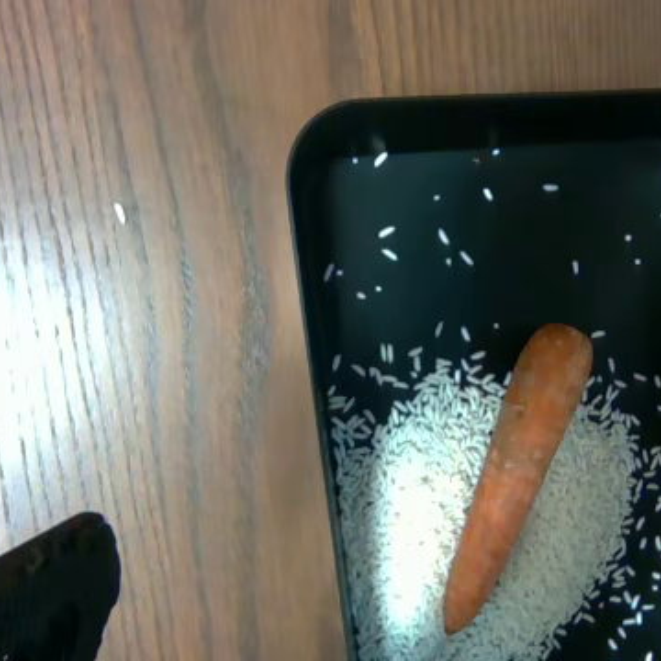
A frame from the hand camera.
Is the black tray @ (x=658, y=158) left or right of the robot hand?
right
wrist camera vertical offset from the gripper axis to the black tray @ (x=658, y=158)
1.0 in up
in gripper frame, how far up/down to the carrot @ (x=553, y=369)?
1.5 in down
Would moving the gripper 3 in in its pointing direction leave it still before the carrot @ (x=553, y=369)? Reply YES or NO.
YES
